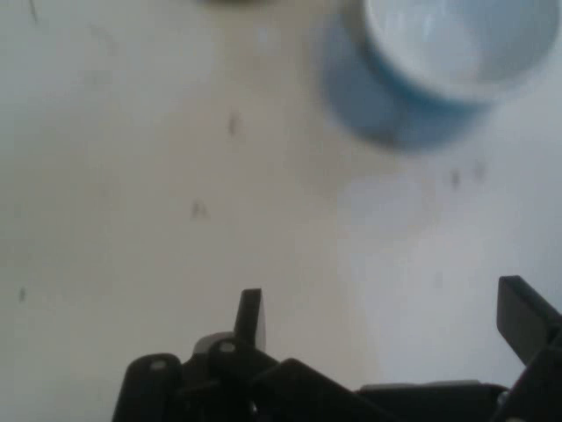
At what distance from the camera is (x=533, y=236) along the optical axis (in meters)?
0.399

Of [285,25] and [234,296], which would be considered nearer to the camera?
[234,296]

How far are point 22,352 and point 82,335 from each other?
0.040 m

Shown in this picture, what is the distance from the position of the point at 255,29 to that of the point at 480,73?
0.599 ft

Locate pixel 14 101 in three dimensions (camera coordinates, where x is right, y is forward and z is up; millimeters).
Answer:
(-204, 409, 83)

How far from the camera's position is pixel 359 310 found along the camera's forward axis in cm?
37.6

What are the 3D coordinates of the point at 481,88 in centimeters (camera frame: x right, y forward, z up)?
(13.1, 35.1, 8.0)

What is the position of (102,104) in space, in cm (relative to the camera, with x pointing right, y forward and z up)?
(-13.9, 41.2, 8.2)

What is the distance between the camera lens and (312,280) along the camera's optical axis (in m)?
0.380

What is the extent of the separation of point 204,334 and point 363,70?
0.242m

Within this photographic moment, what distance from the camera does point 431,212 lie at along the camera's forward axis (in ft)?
1.316

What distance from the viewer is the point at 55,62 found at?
42.0cm

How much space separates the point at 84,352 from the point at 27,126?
0.175 metres

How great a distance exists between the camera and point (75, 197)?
390mm

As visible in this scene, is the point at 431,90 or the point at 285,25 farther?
the point at 285,25

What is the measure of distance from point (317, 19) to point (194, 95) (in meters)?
0.122

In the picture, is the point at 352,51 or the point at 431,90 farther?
the point at 352,51

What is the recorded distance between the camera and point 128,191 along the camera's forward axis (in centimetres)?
39.3

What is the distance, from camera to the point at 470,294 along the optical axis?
0.384 m

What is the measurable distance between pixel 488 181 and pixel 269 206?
0.170 m

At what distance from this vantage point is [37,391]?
349 mm
